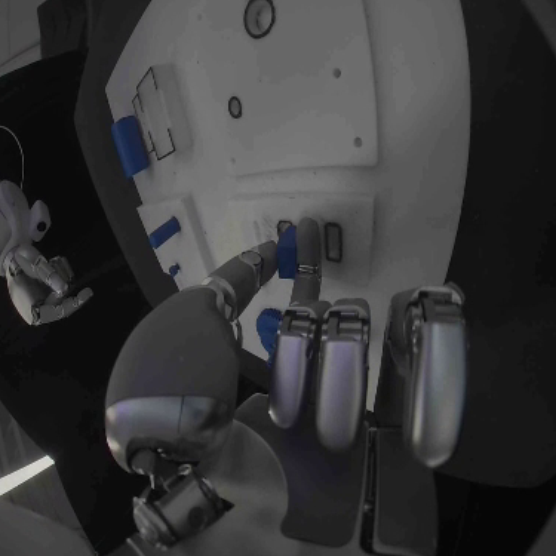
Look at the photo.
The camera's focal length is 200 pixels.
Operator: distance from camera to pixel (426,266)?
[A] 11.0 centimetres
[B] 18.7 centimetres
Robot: A
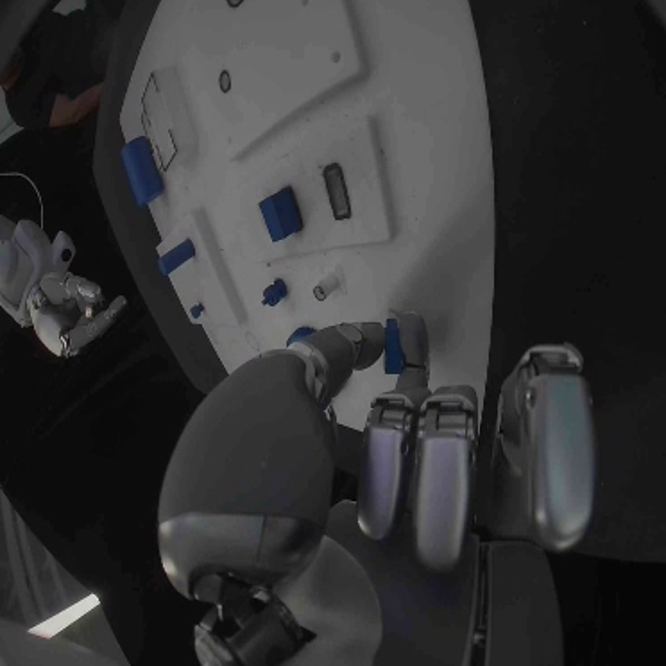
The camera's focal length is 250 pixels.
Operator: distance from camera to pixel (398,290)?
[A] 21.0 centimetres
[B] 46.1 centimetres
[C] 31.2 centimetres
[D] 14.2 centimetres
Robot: D
